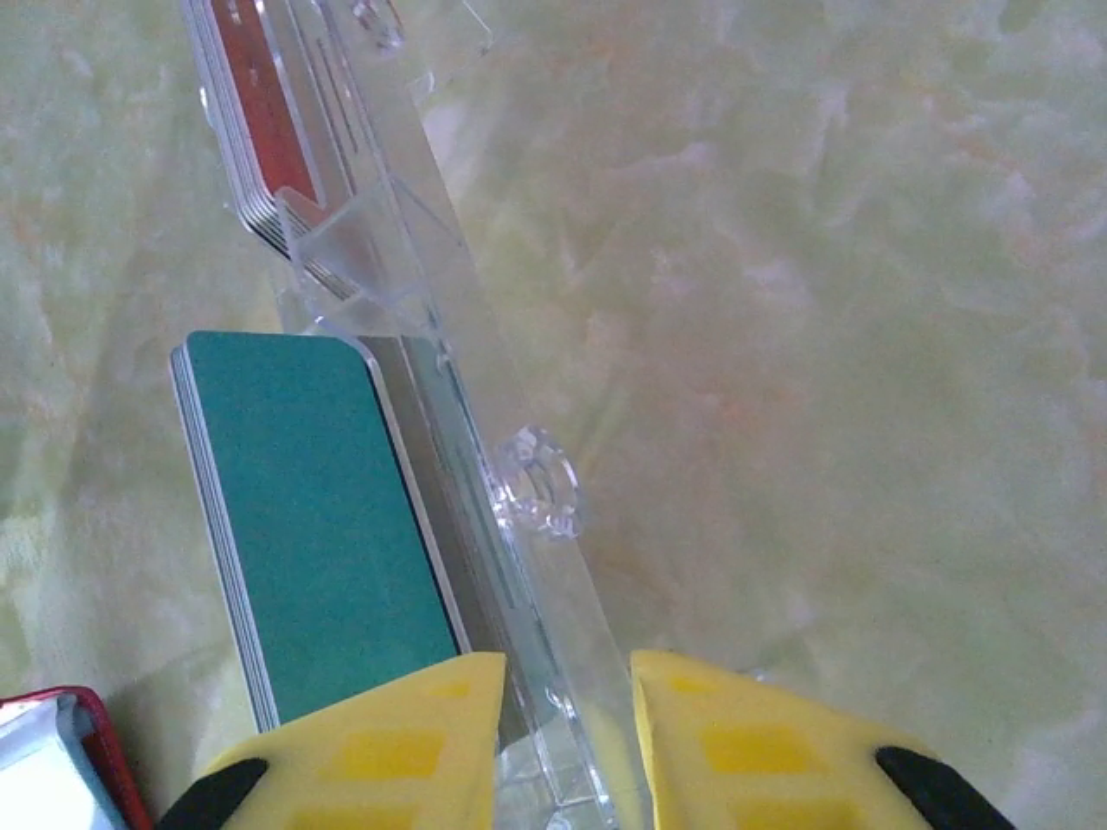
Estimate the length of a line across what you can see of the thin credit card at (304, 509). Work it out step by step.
Actual size ≈ 3.5 cm
Edge pixels: (211, 536), (408, 480)
Apparent size = √((408 - 211)² + (536 - 480)²) = 205 px
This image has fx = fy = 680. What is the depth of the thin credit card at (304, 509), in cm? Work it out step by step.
Depth = focal length × actual size / apparent size = 680 × 3.5 / 205 = 11.6 cm
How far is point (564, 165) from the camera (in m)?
0.197
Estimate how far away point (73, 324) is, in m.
0.295
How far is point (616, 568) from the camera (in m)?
0.181
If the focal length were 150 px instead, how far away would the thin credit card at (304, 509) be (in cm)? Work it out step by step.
Depth = focal length × actual size / apparent size = 150 × 3.5 / 205 = 2.6 cm
